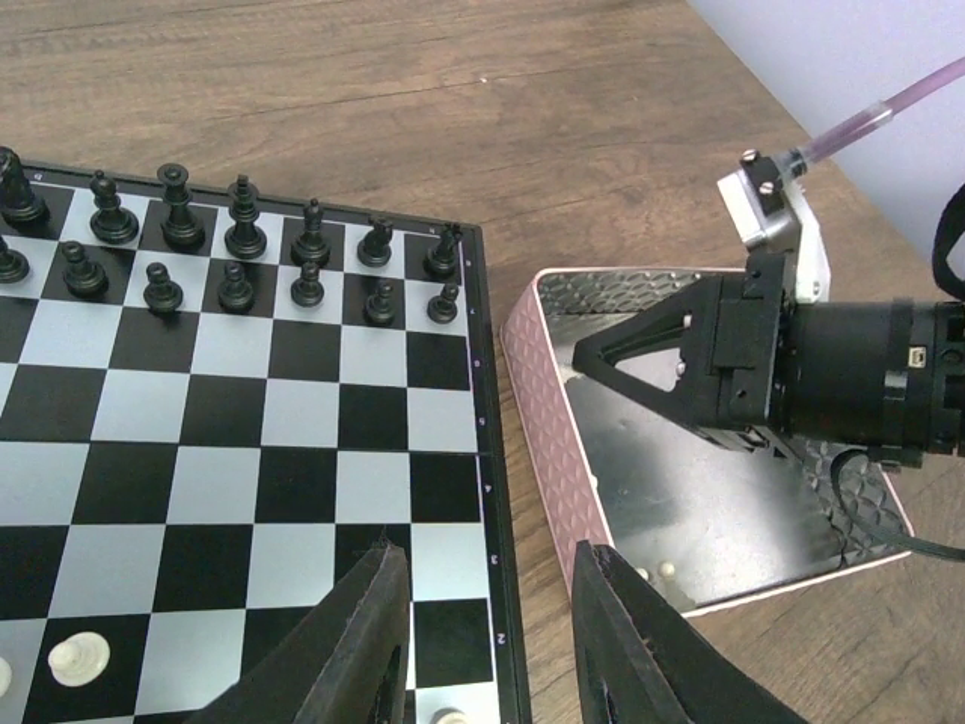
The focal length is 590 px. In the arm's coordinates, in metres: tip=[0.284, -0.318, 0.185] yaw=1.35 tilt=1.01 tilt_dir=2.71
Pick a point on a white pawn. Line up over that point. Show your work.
White pawn: pixel (79, 659)
Going straight down, the gripper lands at: (365, 662)
Error right in the image: about -0.094 m
Error up in the image: about -0.001 m
Image right, in the arm's axes = (cos(yaw), sin(yaw)) = (cos(1.35), sin(1.35)) = (0.219, 0.976)
Image up, in the arm's axes = (-sin(yaw), cos(yaw)) = (-0.976, 0.219)
Move = error right * image right + error up * image up = -0.094 * (0.219, 0.976) + (-0.001) * (-0.976, 0.219) = (-0.020, -0.092) m
Goal = tip + move = (0.284, -0.318) + (-0.020, -0.092) = (0.264, -0.410) m
Length of the move = sqrt((-0.020)^2 + (-0.092)^2) = 0.094 m
Lined up before the move (within 0.02 m)? 0.094 >= 0.02, so no
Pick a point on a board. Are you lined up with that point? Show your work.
Board: pixel (205, 460)
Going straight down, the gripper lands at: (365, 662)
Error right in the image: about -0.072 m
Error up in the image: about 0.072 m
Image right, in the arm's axes = (cos(yaw), sin(yaw)) = (cos(1.35), sin(1.35)) = (0.219, 0.976)
Image up, in the arm's axes = (-sin(yaw), cos(yaw)) = (-0.976, 0.219)
Move = error right * image right + error up * image up = -0.072 * (0.219, 0.976) + 0.072 * (-0.976, 0.219) = (-0.086, -0.055) m
Goal = tip + move = (0.284, -0.318) + (-0.086, -0.055) = (0.198, -0.373) m
Length of the move = sqrt((-0.086)^2 + (-0.055)^2) = 0.102 m
Lined up (within 0.02 m)? 0.102 >= 0.02, so no
